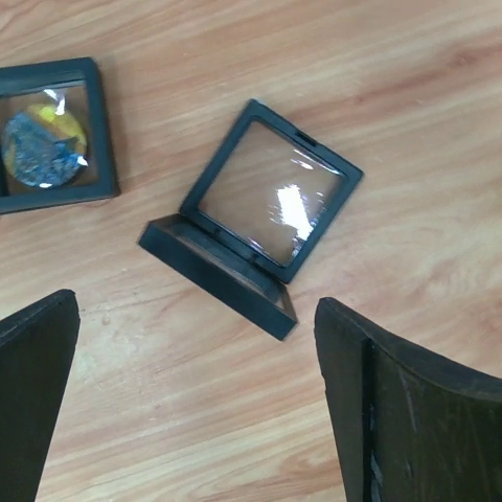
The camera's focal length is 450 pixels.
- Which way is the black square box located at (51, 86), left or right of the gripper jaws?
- Left
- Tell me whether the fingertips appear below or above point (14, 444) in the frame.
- Above
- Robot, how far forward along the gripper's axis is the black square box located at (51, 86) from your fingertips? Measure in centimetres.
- Approximately 12.6 centimetres
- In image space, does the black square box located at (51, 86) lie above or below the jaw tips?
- Above
